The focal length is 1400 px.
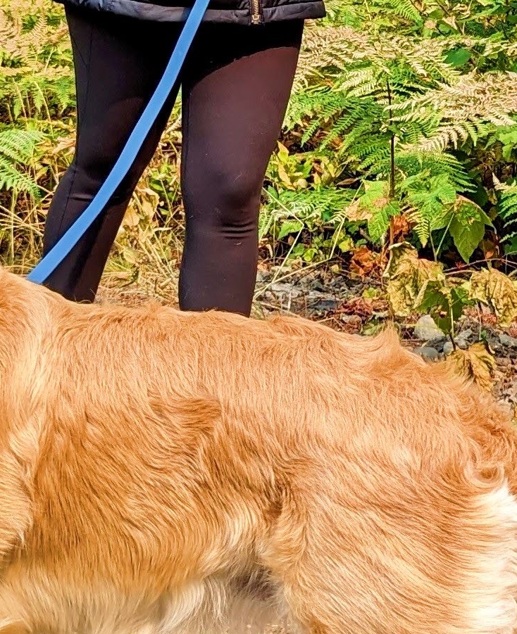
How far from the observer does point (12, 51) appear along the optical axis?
611 centimetres

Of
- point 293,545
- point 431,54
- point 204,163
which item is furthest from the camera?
point 431,54

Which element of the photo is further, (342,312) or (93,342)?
(342,312)

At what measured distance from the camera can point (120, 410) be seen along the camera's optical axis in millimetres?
3013

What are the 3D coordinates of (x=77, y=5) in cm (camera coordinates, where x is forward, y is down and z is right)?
(394, -87, -51)

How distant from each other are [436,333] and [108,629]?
3.30 metres

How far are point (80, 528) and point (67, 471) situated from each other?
0.45ft

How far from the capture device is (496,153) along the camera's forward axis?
649cm

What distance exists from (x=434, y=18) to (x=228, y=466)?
14.0ft

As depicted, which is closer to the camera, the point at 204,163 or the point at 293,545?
the point at 293,545

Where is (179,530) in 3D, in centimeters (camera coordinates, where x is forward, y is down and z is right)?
(300, 46, -17)

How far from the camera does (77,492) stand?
305 cm

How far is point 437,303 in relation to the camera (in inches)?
210

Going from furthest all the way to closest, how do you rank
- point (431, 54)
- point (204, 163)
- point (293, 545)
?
point (431, 54)
point (204, 163)
point (293, 545)

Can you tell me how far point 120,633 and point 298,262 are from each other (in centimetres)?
382

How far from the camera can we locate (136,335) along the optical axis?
3.08m

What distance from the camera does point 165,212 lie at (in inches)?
267

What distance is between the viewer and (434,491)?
286cm

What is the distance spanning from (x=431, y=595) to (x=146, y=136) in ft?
5.59

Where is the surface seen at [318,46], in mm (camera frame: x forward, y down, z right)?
(5866, -1115, 245)

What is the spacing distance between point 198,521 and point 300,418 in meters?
0.32

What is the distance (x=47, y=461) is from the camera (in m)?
3.04

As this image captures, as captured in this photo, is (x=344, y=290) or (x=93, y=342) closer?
(x=93, y=342)
